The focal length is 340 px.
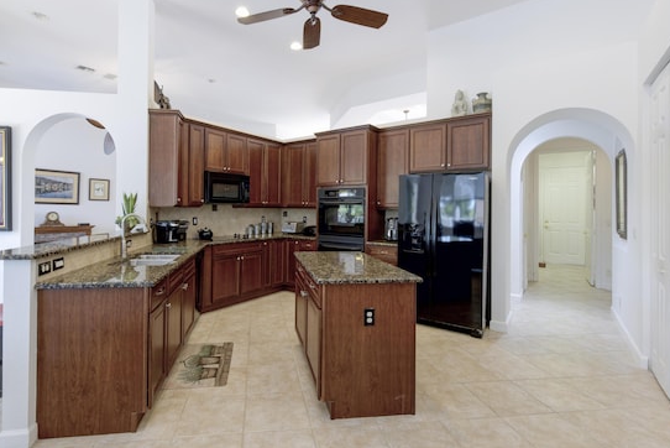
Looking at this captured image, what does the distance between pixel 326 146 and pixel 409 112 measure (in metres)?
2.82

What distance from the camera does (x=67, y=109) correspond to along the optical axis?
363 centimetres

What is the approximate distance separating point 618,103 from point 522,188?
2.17 meters

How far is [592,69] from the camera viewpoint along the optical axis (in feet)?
10.6

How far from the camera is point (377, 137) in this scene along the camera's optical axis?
4.85m

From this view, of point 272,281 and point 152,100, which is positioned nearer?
point 152,100

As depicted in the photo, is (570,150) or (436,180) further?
(570,150)

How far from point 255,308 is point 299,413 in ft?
8.18

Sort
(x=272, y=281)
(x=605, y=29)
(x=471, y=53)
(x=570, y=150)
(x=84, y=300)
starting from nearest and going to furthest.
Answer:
(x=84, y=300) < (x=605, y=29) < (x=471, y=53) < (x=272, y=281) < (x=570, y=150)

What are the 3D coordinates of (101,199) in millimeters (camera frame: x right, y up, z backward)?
(-4716, 490, -6894)

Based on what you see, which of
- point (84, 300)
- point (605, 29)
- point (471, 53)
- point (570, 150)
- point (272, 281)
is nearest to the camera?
point (84, 300)

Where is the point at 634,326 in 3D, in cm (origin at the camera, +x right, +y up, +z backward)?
(280, -95, -326)

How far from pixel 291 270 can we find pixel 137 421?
3512mm

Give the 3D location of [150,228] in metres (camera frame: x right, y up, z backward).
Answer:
(-2.18, -0.05, -4.02)

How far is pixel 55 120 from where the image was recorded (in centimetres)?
376

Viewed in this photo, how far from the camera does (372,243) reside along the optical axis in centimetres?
459

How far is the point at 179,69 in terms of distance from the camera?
5383mm

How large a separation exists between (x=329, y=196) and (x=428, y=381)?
3012mm

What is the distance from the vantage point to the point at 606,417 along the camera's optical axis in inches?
87.9

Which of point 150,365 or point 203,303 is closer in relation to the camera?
point 150,365

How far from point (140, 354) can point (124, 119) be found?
285cm

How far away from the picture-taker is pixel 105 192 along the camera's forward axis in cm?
692

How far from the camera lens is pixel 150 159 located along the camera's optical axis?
3908mm
